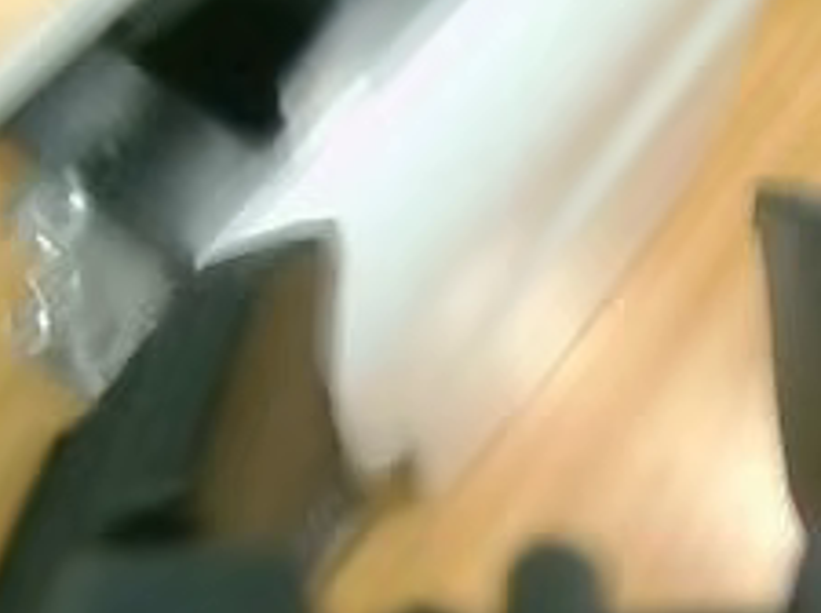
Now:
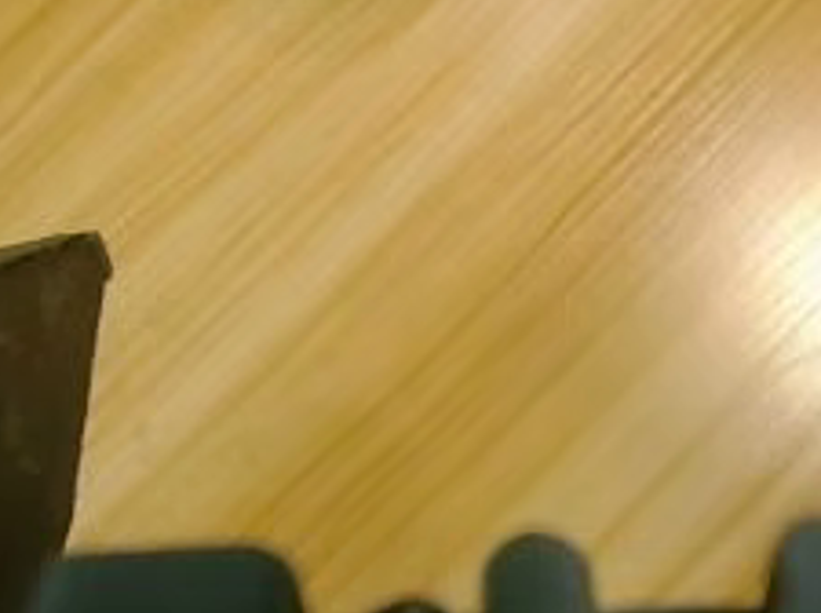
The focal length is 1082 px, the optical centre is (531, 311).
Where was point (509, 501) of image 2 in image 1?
out of view
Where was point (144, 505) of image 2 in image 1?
out of view
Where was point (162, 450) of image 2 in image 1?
out of view
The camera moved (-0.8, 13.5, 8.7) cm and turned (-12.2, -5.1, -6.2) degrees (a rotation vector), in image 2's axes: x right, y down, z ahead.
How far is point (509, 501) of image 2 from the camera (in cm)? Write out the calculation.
Match in image 1: out of view, so can't triangulate
Estimated depth: about 28.1 cm
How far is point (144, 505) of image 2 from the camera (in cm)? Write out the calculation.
Match in image 1: out of view, so can't triangulate
Estimated depth: about 27.9 cm
